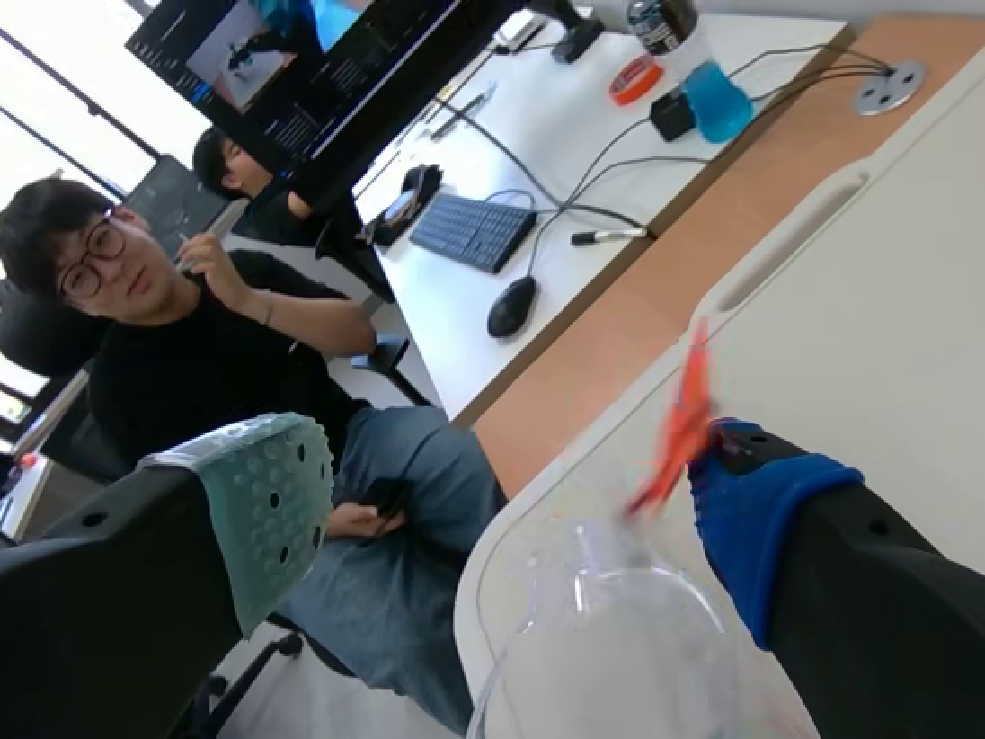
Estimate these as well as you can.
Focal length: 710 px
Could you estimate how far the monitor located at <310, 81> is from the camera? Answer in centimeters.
112.1 cm

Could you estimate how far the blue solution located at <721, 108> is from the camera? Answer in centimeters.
84.4 cm

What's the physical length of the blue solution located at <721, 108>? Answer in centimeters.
8.8 cm

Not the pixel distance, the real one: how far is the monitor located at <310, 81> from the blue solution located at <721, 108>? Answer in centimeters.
68.5 cm

